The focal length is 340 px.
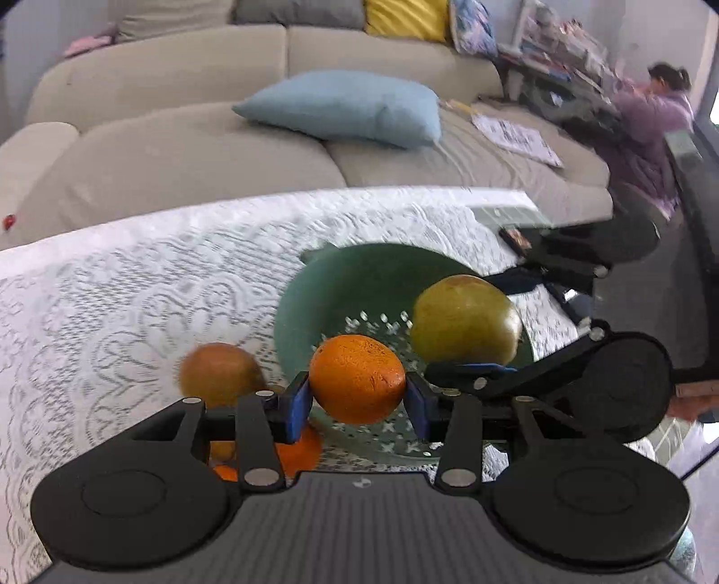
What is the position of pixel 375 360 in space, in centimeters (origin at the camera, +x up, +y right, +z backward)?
(-2.4, 0.6, -13.4)

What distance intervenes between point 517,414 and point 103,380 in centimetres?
32.7

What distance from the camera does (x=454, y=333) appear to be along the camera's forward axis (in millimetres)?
179

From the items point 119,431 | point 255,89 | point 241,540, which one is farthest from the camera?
point 255,89

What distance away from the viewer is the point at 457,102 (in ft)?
3.501

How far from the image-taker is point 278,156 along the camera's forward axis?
23.18 inches

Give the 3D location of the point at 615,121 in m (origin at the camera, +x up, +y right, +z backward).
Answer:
(0.905, 1.290, -1.144)

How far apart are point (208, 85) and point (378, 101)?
0.650 m

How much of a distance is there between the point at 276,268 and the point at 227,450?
0.219 m

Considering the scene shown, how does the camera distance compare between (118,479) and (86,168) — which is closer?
(118,479)

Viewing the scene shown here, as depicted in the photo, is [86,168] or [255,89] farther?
[255,89]

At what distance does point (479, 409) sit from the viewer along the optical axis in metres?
0.093

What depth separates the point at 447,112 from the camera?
3.233ft

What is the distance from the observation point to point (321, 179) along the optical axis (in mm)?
575

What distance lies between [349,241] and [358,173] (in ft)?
0.839

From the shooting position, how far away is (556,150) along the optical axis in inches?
37.45

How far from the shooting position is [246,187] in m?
0.502

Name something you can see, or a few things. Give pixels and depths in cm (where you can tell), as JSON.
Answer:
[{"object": "brownish round fruit", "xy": [219, 373], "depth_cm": 21.1}, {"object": "green colander bowl", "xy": [360, 279], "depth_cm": 30.6}, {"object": "lace-covered table", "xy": [135, 279]}, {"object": "orange", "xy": [357, 378], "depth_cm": 12.9}, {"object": "pale blue cushion", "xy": [346, 108], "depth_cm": 61.3}, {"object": "beige sofa", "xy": [180, 135], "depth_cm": 60.1}]
